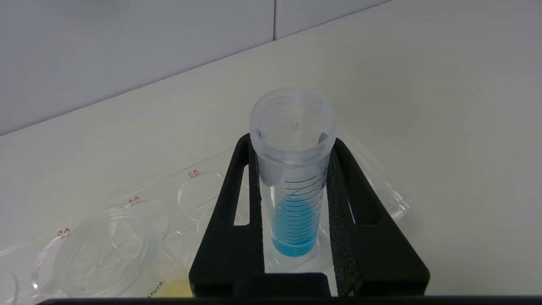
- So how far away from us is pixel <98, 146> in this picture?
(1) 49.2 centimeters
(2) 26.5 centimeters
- (2) 26.5 centimeters
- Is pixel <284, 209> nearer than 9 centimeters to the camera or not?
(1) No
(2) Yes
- (1) No
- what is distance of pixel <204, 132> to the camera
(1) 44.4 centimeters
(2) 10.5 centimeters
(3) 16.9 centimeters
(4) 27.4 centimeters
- (4) 27.4 centimeters
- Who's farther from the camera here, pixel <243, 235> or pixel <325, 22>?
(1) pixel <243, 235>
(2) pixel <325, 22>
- (2) pixel <325, 22>
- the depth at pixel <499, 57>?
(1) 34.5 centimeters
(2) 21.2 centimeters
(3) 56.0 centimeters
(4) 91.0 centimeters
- (1) 34.5 centimeters
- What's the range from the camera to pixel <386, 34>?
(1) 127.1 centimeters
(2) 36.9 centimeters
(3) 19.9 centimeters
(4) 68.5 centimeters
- (2) 36.9 centimeters
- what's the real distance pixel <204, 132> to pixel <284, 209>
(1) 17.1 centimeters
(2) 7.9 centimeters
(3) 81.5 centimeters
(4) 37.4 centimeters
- (1) 17.1 centimeters
